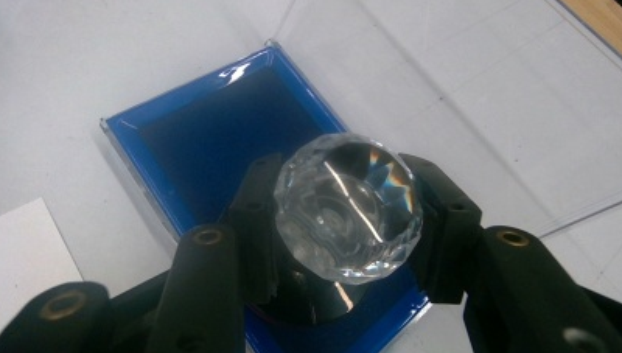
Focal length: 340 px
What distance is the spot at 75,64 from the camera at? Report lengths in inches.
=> 6.2 inches
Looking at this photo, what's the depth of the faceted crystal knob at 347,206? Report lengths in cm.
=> 8.2 centimetres
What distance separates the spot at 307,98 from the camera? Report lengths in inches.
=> 6.1 inches
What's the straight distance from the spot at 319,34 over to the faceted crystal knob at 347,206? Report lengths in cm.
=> 14.1 centimetres
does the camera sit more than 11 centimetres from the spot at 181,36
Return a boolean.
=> True
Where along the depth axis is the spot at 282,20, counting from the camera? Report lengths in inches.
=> 7.5 inches
